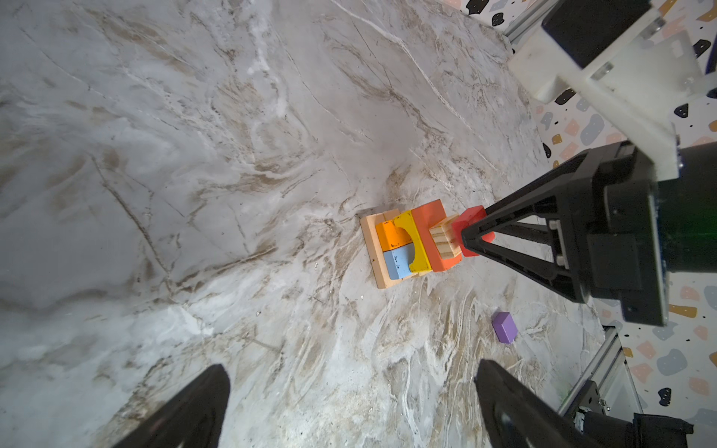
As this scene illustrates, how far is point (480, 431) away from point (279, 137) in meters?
0.40

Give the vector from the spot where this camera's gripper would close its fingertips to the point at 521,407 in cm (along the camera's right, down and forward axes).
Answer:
(4.6, -0.7, -2.4)

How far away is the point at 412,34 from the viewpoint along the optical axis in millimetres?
413

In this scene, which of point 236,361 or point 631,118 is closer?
point 631,118

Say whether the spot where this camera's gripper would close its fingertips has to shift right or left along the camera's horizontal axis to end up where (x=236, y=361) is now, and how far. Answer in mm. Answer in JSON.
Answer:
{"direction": "left", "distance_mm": 93}

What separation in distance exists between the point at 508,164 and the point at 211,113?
0.50m

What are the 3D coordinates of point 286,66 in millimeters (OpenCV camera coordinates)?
(-75, -172, 276)

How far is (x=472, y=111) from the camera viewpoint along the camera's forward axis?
46.5 centimetres

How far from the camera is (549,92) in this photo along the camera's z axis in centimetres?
13.4

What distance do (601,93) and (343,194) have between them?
20.7 centimetres

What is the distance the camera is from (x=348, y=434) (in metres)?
0.23

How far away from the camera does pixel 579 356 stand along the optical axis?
488 millimetres

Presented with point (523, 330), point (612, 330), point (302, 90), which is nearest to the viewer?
point (302, 90)

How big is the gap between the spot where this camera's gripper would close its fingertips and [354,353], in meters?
0.17

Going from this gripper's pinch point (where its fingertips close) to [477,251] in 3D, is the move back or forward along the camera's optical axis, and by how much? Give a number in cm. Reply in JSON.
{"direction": "forward", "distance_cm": 10.2}

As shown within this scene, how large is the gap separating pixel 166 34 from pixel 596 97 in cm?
31.1

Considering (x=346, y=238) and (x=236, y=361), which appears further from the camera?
(x=346, y=238)

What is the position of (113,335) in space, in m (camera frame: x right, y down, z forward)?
(-0.158, 0.061, 0.165)

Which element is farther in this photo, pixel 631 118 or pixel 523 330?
pixel 523 330

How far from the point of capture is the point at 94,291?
0.17m

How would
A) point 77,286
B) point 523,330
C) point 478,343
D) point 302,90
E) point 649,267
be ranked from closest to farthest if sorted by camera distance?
point 649,267
point 77,286
point 302,90
point 478,343
point 523,330

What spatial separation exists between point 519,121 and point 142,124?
2.168 feet

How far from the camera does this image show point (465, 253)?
0.21m

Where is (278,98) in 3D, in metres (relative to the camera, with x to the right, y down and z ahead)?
(-0.080, -0.133, 0.263)

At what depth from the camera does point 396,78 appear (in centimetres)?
36.9

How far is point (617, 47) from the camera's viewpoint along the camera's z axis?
0.11 metres

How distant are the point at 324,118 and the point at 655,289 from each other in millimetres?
283
